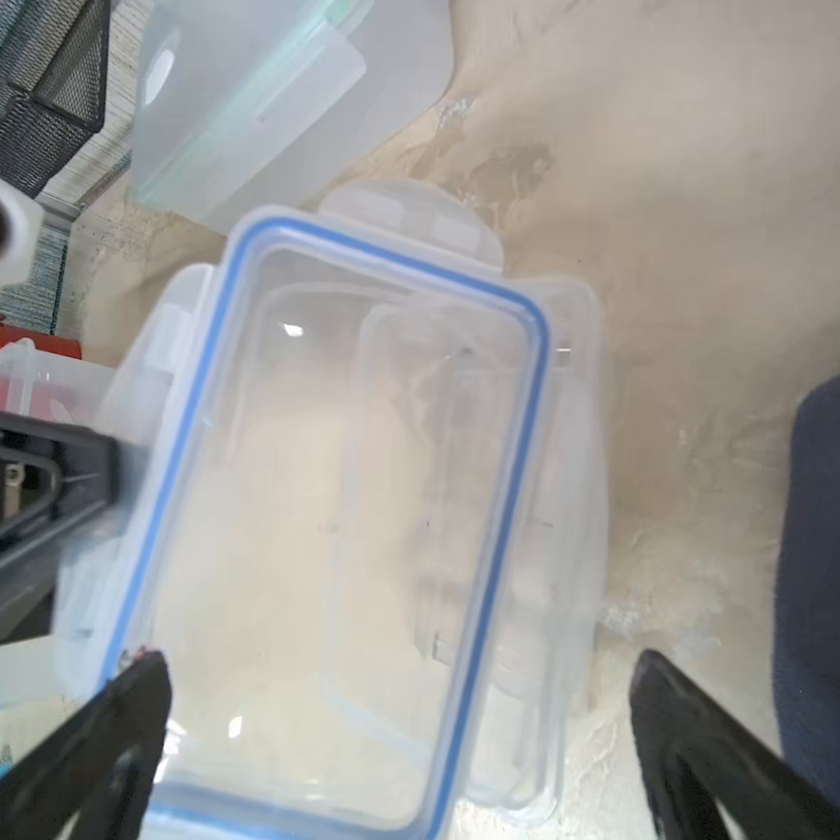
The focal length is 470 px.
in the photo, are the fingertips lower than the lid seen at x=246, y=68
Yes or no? Yes
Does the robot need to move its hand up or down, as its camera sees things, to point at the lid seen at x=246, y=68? Up
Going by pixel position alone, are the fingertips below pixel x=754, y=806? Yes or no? No
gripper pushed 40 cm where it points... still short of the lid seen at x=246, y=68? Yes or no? No
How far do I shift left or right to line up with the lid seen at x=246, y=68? 6.9 cm to the left
